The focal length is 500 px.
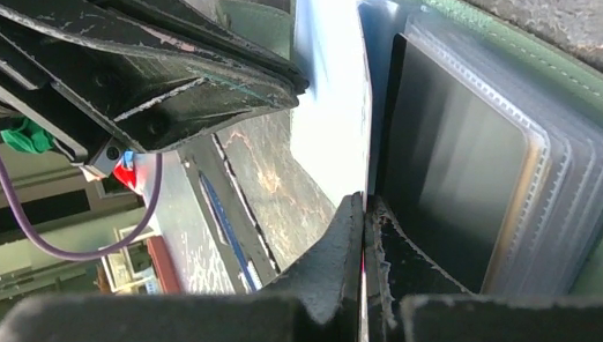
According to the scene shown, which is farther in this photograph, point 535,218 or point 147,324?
point 535,218

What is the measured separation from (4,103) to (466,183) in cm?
21.9

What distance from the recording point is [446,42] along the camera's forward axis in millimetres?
115

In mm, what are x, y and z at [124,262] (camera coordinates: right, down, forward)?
(-1662, 870, 5085)

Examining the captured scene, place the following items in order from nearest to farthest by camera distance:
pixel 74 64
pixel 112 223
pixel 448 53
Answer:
1. pixel 448 53
2. pixel 74 64
3. pixel 112 223

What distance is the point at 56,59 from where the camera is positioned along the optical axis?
0.198 m

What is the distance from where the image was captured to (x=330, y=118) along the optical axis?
181 mm

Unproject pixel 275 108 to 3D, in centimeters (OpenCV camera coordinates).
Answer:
(-0.9, -2.5, 19.7)

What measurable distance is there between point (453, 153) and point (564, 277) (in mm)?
38

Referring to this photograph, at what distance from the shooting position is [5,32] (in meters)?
0.188

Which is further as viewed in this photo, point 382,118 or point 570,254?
point 382,118

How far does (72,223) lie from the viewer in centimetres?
558.2

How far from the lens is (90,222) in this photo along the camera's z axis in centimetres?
562.0

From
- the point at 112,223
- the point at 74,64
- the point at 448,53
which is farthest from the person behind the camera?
the point at 112,223

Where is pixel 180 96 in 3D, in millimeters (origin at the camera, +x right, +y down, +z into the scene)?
(-48, -31, 211)

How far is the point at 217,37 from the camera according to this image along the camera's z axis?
19.4cm

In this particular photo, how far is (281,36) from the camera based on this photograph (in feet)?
0.690

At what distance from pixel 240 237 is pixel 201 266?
0.195m

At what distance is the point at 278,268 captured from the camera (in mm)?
322

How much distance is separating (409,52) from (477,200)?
0.043 meters

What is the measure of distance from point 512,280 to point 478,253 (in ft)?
0.046

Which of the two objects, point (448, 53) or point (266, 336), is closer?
point (266, 336)

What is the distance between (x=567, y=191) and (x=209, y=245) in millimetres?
438
